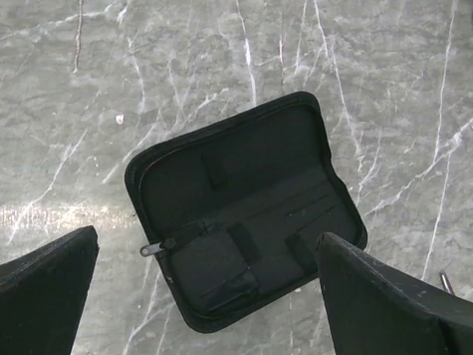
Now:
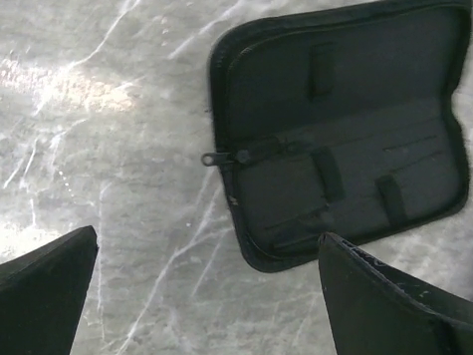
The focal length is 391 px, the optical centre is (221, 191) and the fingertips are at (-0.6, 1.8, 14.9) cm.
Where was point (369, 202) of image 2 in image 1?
[283, 259]
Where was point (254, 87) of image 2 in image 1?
[164, 191]
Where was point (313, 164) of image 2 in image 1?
[230, 237]
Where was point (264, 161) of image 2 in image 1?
[189, 243]
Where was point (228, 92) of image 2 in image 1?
[145, 198]
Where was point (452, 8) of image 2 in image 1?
[299, 105]
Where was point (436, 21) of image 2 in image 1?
[291, 116]
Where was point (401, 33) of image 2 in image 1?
[266, 130]
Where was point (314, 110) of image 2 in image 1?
[219, 197]
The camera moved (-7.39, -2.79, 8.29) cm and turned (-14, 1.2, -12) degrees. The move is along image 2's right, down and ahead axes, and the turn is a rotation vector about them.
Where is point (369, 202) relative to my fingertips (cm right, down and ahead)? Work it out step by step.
In image 1: (283, 259)
Lens distortion: small
With the camera's turn undone = (283, 259) rotated by (14, -1.2, 12) degrees = (268, 174)
Disparity in x = 268 - 369 = -101 px
Pixels from centre = 268 - 221 = 47 px
Depth = (focal length * move right - pixels from centre * move ahead) / disparity = (391 * (-7.39) - 47 * 8.29) / (-101) = (-2889.49 - 389.63) / (-101) = -3279.12 / (-101) = 32.5 cm
Right of the camera = (x - centre x) * depth / focal length = (369 - 221) * 32.5 / 391 = 12.3 cm
Down from the camera = (y - centre y) * depth / focal length = (202 - 191) * 32.5 / 391 = 0.9 cm
Offset = (right, down, depth) - fingertips = (12.3, 0.9, 32.5) - (-0.6, 1.8, 14.9) = (12.9, -0.9, 17.6) cm
If I closed now, would that point be between the fingertips? no
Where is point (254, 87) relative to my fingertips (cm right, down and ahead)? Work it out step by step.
In image 1: (164, 191)
Lens distortion: small
With the camera's turn undone = (164, 191) rotated by (14, -1.2, 12) degrees = (165, 81)
Disparity in x = 165 - 254 = -89 px
Pixels from centre = 165 - 221 = -56 px
Depth = (focal length * move right - pixels from centre * move ahead) / disparity = (391 * (-7.39) - (-56) * 8.29) / (-89) = (-2889.49 - (-464.24)) / (-89) = -2425.25 / (-89) = 27.2 cm
Right of the camera = (x - centre x) * depth / focal length = (254 - 221) * 27.2 / 391 = 2.3 cm
Down from the camera = (y - centre y) * depth / focal length = (87 - 191) * 27.2 / 391 = -7.2 cm
Offset = (right, down, depth) - fingertips = (2.3, -7.2, 27.2) - (-0.6, 1.8, 14.9) = (2.9, -9.0, 12.3) cm
If I closed now, would that point be between the fingertips? no
